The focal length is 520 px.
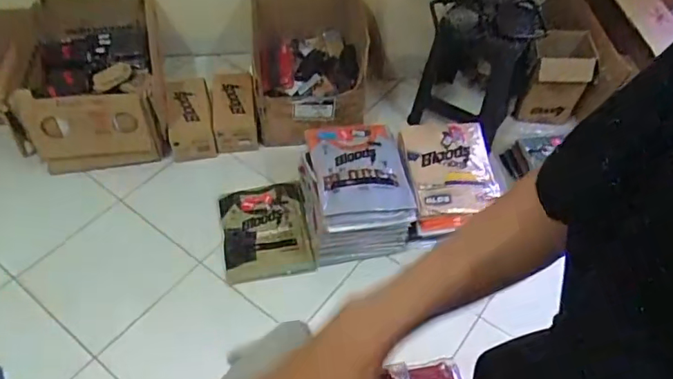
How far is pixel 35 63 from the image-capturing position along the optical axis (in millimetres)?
2103

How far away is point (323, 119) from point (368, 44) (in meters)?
0.510

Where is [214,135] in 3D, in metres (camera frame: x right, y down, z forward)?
(-0.433, -0.190, 1.855)

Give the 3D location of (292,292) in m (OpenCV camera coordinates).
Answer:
(-0.139, 0.326, 1.649)

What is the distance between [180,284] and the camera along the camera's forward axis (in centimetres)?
158.8

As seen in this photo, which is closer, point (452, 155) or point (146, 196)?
point (452, 155)

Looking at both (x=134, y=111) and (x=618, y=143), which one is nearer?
(x=618, y=143)

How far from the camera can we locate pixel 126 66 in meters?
2.027

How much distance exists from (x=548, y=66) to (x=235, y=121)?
3.741 feet

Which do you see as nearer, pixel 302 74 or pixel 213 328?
pixel 213 328

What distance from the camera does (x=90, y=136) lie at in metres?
1.783

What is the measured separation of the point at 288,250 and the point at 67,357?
70.2cm

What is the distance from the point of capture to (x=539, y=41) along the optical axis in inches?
71.41

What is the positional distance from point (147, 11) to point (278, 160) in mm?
785

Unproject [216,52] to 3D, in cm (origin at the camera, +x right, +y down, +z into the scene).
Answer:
(-52.5, -60.0, 228.6)

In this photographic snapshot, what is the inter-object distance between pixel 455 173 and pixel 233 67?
114.1cm

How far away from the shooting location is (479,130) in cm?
176.1

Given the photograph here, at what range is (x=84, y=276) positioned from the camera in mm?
1623

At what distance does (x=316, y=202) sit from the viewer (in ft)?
5.141

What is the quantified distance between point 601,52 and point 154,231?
1732 mm

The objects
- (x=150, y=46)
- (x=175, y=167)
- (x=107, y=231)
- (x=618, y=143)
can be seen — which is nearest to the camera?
(x=618, y=143)

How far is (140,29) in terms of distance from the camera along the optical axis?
2.041 meters

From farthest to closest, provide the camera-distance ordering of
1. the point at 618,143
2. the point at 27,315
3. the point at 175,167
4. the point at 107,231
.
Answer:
the point at 175,167 > the point at 107,231 > the point at 27,315 > the point at 618,143
